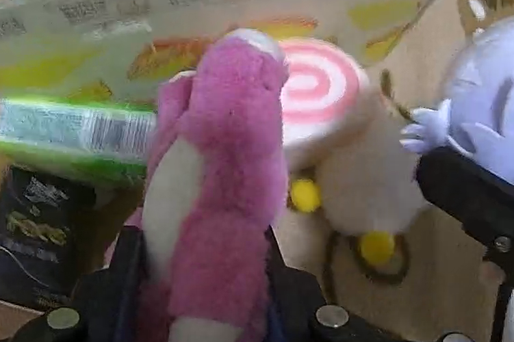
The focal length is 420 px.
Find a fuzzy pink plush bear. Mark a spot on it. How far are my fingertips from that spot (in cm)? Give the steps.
Where the fingertips would meet: pixel (195, 240), depth ≈ 13.1 cm
Fuzzy pink plush bear: pixel (215, 190), depth ≈ 11.0 cm
Forward = object depth - fingertip depth = 11.0 - 13.1 = -2.1 cm
Right of the fingertips ≈ 0.5 cm
Down from the fingertips ≈ -1.9 cm
Distance = sqrt(forward^2 + right^2 + down^2) = sqrt((-2.1)^2 + 0.5^2 + (-1.9)^2) = 2.9 cm
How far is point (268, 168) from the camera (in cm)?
11.2
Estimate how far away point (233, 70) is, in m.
0.119
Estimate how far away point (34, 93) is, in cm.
18.3
